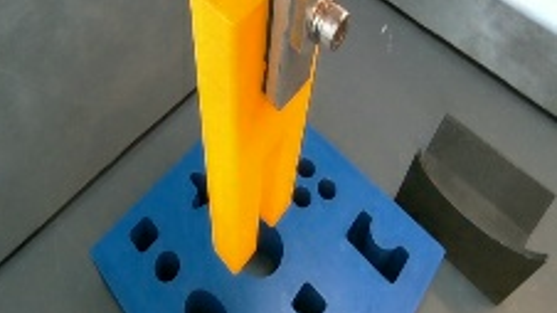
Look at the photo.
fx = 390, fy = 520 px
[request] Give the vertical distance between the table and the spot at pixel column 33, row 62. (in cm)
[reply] 10.4 centimeters.
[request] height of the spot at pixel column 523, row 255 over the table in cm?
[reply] 6.4 centimeters.
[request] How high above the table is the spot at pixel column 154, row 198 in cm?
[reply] 4.9 centimeters.
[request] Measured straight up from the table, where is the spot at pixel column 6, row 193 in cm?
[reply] 4.3 centimeters.
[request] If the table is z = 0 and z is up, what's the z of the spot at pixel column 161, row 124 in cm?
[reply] 0.0 centimeters.
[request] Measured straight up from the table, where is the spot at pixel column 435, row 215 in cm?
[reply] 3.3 centimeters.
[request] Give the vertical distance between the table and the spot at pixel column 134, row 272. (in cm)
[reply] 5.0 centimeters.
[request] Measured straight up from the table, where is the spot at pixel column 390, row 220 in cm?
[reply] 5.0 centimeters.
